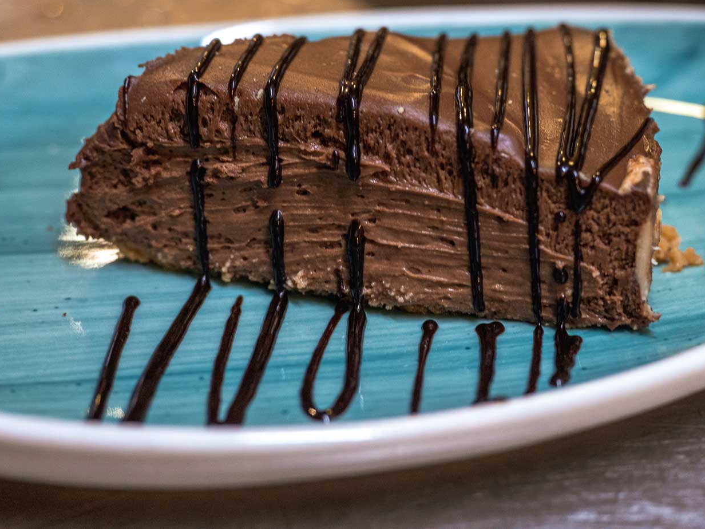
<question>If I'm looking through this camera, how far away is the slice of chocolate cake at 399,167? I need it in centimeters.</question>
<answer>The slice of chocolate cake at 399,167 sits 31.5 cm from the camera.</answer>
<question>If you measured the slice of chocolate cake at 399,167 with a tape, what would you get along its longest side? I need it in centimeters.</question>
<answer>The longest side of the slice of chocolate cake at 399,167 is approximately 12.0 cm.</answer>
